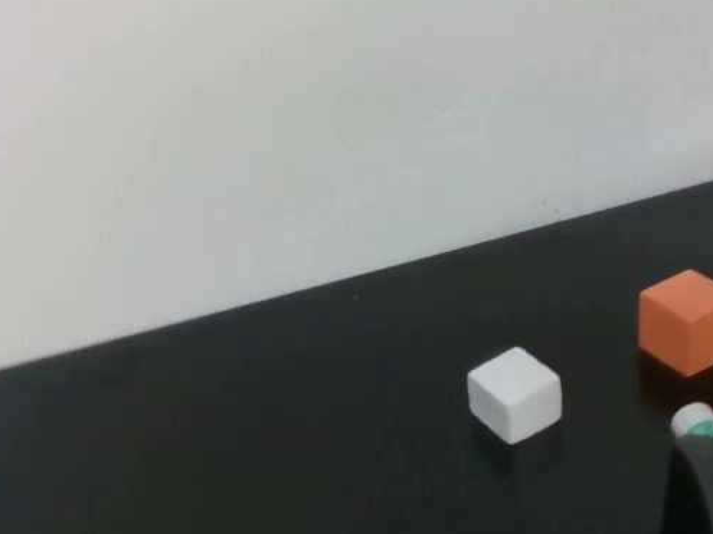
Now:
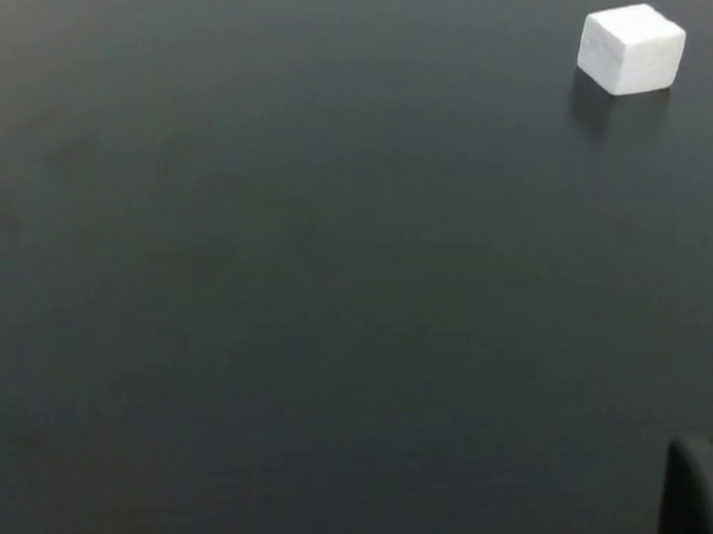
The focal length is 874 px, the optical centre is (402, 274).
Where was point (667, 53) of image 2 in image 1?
[548, 399]
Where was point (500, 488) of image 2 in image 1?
out of view
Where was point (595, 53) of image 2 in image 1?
[484, 407]
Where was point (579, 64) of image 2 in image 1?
[473, 412]
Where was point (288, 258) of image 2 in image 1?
out of view
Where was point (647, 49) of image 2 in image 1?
[528, 402]
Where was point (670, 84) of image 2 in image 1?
[559, 417]
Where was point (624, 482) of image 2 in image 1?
out of view
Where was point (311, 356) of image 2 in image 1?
out of view
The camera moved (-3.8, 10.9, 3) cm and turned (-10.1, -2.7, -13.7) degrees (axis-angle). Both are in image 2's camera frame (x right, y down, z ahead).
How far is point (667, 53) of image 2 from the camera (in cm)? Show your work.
Same point in image 1: (548, 399)
Lens distortion: small
Without the rotation = (548, 399) rotated by (10.1, 2.7, 13.7) degrees = (573, 282)
Parallax in y = 282 - 53 = 229 px
Pixels from centre = 282 - 274 = 8 px
Depth = (focal length × move down - pixels from centre × move ahead) / parallax = (874 × 10.9 - 8 × 3) / 229 = (9526.6 - 24) / 229 = 9502.6 / 229 = 41.5 cm
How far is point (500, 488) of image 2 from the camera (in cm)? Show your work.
Same point in image 1: out of view, so can't triangulate
Estimated depth ≈ 23.8 cm
